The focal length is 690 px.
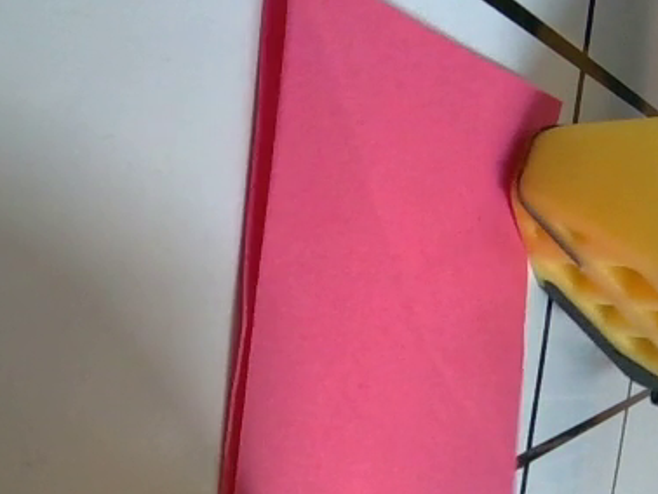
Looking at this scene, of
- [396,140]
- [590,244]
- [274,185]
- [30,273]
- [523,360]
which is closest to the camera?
[30,273]

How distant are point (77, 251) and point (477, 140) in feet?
0.289

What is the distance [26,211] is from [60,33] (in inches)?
0.67

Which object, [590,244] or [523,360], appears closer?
[590,244]

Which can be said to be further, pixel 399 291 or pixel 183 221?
pixel 399 291

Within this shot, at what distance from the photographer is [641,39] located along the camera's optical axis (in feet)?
0.708

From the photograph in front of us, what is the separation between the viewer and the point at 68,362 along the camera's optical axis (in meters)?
0.067

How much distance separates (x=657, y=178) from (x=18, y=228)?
111 mm

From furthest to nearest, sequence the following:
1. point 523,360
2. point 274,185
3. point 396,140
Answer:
point 523,360, point 396,140, point 274,185

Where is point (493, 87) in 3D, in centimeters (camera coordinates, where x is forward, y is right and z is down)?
(13.7, 3.1, -3.0)

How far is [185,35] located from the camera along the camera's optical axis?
7.7 cm

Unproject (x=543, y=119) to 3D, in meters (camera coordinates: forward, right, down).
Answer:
(0.159, 0.047, -0.027)

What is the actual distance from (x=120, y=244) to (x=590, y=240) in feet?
0.316

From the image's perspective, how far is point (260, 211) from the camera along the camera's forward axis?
0.292 feet

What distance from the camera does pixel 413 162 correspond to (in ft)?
0.385

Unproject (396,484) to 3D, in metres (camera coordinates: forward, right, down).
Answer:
(0.124, 0.012, 0.043)

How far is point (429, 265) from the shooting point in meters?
0.125

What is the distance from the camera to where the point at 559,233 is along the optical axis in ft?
0.470

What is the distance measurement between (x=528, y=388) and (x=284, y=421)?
97 mm

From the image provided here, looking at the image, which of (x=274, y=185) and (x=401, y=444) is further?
(x=401, y=444)

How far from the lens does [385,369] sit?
0.118 metres

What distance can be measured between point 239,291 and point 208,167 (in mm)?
16

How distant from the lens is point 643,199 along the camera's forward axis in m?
0.131
